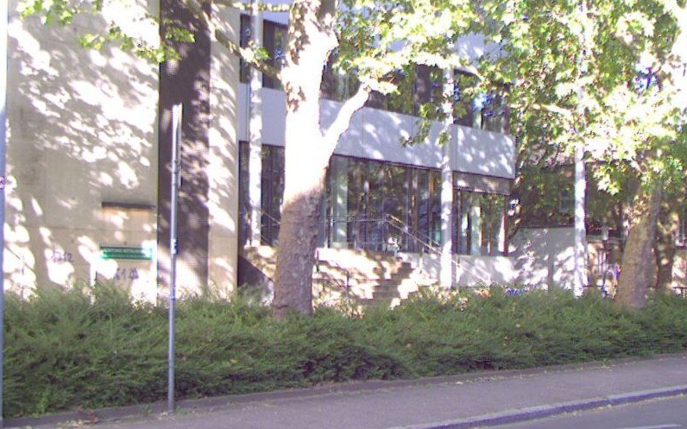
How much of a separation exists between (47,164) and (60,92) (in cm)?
142

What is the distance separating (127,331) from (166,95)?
32.2 feet

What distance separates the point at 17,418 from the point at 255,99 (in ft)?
47.2

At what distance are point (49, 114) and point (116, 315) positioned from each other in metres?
8.16

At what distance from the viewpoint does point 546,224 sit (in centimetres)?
4483

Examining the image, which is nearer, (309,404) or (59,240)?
(309,404)

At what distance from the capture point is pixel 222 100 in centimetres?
1977

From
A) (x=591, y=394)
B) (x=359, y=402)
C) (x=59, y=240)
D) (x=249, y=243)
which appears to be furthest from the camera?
(x=249, y=243)

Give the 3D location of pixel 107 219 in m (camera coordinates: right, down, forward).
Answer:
(-4.91, 0.11, 17.56)

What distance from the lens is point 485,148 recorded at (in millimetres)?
34199

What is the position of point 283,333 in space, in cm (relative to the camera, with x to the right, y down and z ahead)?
(-77, 146, 1081)

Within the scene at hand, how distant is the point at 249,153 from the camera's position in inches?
843

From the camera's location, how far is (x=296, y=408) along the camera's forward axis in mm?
9470

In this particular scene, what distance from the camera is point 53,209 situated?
16.7 m

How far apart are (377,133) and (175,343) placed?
21410 millimetres

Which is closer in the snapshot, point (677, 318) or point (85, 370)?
point (85, 370)

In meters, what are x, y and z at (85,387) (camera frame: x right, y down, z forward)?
(-2.71, 1.74, 8.77)

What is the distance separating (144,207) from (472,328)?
8031mm

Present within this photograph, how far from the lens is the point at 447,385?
11.8 metres

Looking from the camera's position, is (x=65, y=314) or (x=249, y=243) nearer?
(x=65, y=314)

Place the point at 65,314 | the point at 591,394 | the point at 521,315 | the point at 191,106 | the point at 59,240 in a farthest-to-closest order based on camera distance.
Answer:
the point at 191,106, the point at 59,240, the point at 521,315, the point at 591,394, the point at 65,314

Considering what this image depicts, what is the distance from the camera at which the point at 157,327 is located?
1031 centimetres

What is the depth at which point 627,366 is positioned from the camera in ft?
48.9
